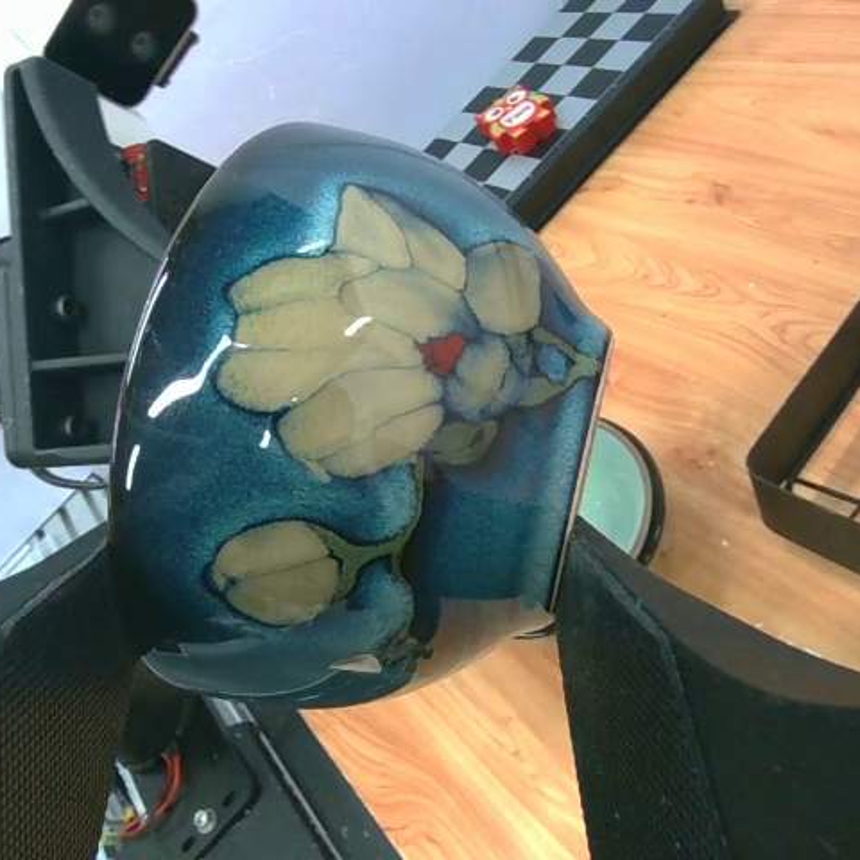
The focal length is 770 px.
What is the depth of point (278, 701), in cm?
12.9
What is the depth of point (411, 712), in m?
0.445
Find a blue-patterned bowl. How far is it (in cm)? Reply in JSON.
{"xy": [361, 393], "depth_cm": 11.0}
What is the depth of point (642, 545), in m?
0.361
